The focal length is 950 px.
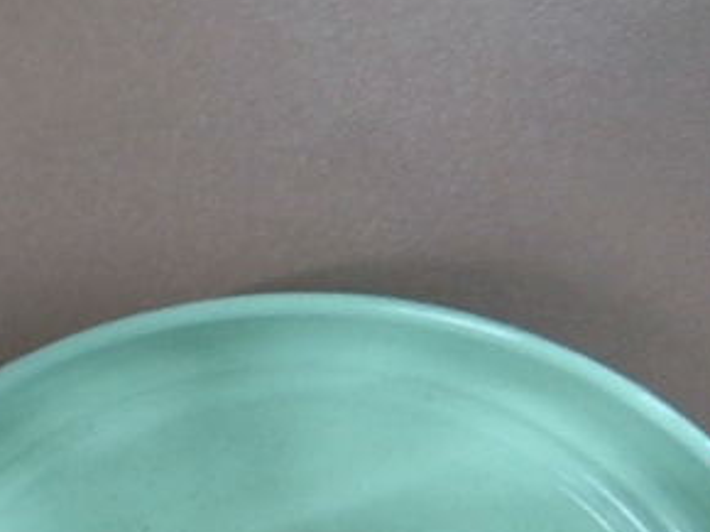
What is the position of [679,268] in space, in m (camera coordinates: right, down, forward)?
(0.058, 0.001, 0.173)

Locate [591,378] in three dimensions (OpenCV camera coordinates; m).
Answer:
(0.036, 0.018, 0.146)

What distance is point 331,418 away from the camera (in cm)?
16.3

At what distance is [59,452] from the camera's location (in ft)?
0.521

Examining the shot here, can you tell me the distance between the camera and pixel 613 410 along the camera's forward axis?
15.0cm

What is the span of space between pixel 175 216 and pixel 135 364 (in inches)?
1.13

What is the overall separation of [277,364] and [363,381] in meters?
0.015

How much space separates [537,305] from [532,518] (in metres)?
0.038

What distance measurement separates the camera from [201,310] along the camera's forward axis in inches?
5.63

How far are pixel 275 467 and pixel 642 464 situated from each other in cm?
6.2

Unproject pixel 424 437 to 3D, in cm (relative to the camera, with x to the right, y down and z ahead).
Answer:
(1.2, 3.0, 16.4)

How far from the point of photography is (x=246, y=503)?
16.4 centimetres

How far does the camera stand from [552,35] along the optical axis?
169 mm

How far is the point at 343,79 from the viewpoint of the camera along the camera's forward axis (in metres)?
0.166

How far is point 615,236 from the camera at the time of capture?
0.172m

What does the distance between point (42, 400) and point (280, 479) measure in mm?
43

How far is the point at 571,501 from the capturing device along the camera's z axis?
166 millimetres

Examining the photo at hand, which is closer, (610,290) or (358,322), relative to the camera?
(358,322)

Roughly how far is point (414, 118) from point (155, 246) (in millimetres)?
50

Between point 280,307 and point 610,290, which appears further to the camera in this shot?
point 610,290
